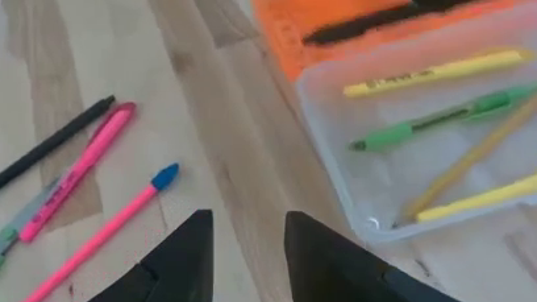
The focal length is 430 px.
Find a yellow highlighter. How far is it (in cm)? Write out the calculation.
Position in the image: (504, 58)
Edge pixels: (346, 95), (532, 52)
Apparent size = √((532 - 346)² + (95 - 52)²) = 191 px
Real size ≈ 14.1 cm
Depth = focal length × real size / apparent size = 430 × 14.1 / 191 = 31.7 cm
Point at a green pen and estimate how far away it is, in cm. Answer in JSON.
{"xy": [495, 103], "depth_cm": 29.8}
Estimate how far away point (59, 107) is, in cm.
38.7
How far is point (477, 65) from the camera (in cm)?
31.4
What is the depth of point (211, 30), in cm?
40.1
